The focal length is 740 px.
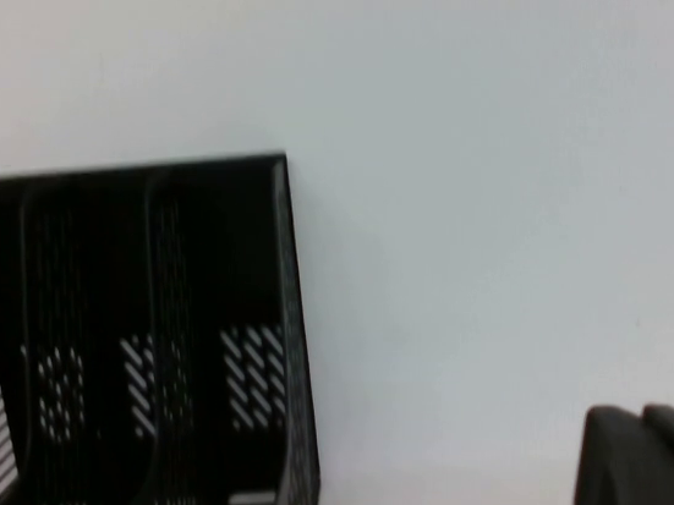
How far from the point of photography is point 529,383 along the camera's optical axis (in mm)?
612

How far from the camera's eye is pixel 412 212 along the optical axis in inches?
23.10

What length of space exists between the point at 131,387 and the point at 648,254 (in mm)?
424

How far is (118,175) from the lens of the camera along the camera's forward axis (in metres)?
0.575

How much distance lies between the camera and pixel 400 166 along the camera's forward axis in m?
0.579

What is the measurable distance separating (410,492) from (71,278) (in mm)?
316

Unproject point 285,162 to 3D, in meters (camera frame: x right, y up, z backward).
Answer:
(-0.040, 0.070, -0.577)

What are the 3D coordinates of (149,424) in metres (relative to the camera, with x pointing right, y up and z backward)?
(-0.151, -0.140, -0.603)

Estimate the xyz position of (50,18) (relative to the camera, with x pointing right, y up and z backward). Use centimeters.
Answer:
(-21.5, 17.5, -56.5)

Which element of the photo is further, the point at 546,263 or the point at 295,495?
the point at 546,263

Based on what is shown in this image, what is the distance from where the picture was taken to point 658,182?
1.883ft

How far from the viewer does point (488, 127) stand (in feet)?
1.872

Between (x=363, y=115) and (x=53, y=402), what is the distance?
31.5 cm

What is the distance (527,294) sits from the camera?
0.597m

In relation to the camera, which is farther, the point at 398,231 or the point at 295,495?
the point at 398,231

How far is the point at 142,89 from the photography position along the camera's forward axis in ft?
1.879

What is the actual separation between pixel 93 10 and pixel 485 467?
0.478 metres

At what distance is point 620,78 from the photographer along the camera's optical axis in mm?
559

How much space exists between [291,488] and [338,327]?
6.83 inches

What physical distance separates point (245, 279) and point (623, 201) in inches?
11.79

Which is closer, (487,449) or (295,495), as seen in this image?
(295,495)
